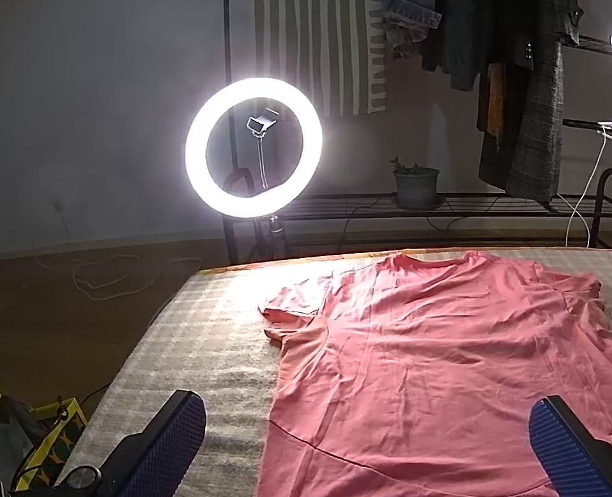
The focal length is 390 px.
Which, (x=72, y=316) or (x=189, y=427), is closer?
(x=189, y=427)

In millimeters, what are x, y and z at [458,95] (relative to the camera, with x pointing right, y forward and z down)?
(623, 1497, -672)

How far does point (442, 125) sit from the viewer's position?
61.30 inches

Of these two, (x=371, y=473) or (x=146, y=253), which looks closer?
(x=371, y=473)

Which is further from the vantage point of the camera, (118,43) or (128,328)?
(118,43)

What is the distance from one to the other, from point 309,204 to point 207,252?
1.683 ft

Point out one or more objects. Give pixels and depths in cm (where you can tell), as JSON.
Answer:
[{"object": "checked bed cover", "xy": [210, 354], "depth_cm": 51.7}, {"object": "coral-pink T-shirt", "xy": [439, 424], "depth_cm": 33.5}, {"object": "lit ring light", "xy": [254, 147]}]

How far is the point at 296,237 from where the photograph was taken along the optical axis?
66.25 inches

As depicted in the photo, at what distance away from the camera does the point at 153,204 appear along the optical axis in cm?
178.2

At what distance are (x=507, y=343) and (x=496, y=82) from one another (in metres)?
0.939

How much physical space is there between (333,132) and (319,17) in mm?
601

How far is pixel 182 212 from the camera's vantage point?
5.818 ft

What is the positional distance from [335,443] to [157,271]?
4.477ft

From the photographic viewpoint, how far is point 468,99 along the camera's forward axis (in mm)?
1498

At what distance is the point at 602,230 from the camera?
1441mm

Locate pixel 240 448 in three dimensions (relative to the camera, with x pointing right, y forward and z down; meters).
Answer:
(-0.072, 0.356, 0.198)

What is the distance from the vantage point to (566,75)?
132.5cm

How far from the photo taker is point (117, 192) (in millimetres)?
1785
